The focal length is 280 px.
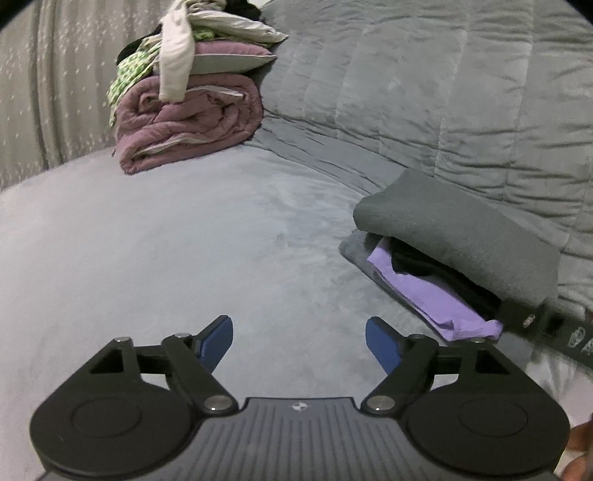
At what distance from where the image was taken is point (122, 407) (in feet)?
0.16

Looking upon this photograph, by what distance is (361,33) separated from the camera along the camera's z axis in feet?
1.74

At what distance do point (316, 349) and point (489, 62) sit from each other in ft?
1.90

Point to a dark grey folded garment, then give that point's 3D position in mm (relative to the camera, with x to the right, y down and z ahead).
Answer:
(463,226), at (186, -31, 270)

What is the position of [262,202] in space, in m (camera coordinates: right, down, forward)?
(-0.070, -0.100, 0.523)

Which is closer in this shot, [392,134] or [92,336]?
[92,336]

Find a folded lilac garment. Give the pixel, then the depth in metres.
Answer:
(437, 296), 0.276 metres

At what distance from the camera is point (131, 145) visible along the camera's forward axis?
694mm

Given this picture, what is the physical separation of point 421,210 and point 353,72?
474 mm

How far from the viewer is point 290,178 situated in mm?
612

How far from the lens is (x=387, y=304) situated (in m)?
0.31

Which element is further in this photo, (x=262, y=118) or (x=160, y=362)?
(x=262, y=118)

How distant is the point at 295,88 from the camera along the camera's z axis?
0.73 meters

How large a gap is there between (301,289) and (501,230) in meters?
0.26

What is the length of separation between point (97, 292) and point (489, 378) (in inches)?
16.61

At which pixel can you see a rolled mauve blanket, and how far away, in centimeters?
[185, 126], 77.8 centimeters

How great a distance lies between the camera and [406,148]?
0.50 metres

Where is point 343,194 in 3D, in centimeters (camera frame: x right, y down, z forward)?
(8.8, -11.9, 53.6)

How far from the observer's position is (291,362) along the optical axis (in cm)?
25.1

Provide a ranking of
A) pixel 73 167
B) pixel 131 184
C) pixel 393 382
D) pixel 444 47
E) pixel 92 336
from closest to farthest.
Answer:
pixel 393 382, pixel 92 336, pixel 444 47, pixel 131 184, pixel 73 167
